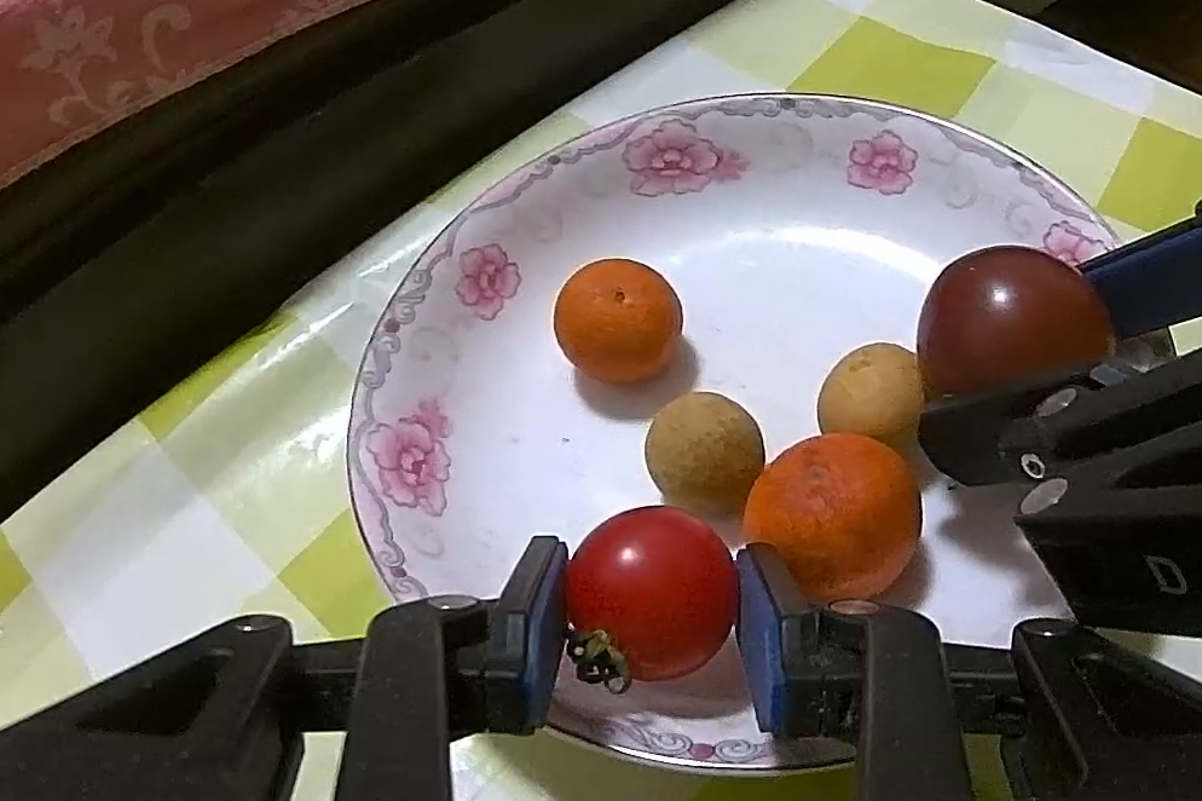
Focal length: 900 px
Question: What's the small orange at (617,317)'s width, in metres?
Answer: 0.032 metres.

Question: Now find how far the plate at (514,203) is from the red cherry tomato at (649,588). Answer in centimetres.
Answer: 13.5 centimetres.

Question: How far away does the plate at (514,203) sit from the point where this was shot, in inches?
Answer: 9.6 inches.

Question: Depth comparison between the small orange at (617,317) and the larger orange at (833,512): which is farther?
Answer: The small orange.

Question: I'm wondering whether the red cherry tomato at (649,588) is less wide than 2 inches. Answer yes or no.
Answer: Yes.

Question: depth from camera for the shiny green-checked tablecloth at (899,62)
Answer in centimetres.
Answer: 30.6 centimetres.

